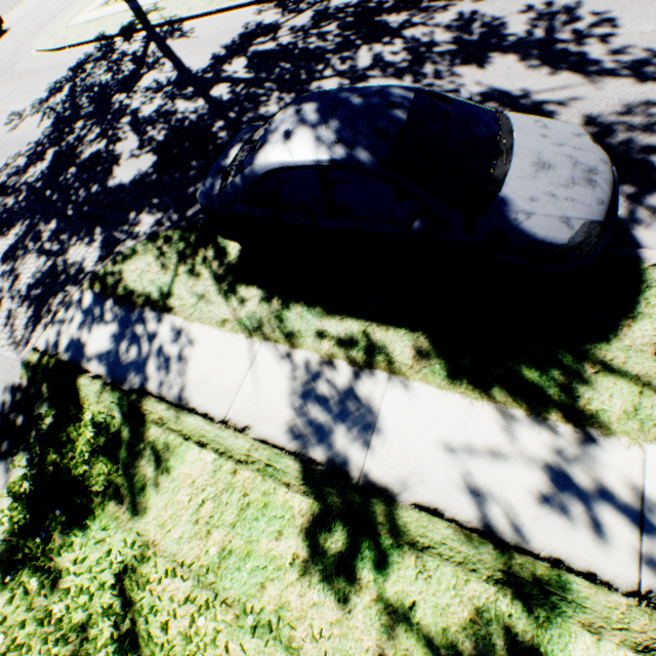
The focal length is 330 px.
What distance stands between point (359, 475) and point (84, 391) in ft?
14.1

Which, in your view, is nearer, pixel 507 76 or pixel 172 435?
pixel 172 435

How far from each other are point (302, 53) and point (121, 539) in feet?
33.9

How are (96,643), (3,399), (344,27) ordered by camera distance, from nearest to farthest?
1. (96,643)
2. (3,399)
3. (344,27)

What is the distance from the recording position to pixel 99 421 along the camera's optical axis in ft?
15.1

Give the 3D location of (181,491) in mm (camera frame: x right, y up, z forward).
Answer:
(-1726, -1932, 3877)

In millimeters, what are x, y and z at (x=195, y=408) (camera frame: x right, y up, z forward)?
(-1710, -1037, 4227)

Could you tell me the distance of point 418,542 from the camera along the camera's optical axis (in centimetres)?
298

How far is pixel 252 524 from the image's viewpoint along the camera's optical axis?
3490mm

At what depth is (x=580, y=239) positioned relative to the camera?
10.2 feet

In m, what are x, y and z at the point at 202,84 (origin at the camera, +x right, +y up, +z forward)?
(-3.42, 6.63, 8.93)

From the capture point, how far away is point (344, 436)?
354cm

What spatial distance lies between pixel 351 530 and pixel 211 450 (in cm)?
188

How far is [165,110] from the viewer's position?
883 cm

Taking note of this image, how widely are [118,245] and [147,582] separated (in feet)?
18.9

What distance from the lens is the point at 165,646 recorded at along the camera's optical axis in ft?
10.5

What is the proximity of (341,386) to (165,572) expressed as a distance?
270 centimetres

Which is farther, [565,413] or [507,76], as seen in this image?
[507,76]

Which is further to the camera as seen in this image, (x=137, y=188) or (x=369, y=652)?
(x=137, y=188)

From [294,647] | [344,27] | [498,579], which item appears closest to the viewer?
[498,579]

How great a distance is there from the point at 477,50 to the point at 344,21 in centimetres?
409

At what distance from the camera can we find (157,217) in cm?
659

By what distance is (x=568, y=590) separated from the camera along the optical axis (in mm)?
2529
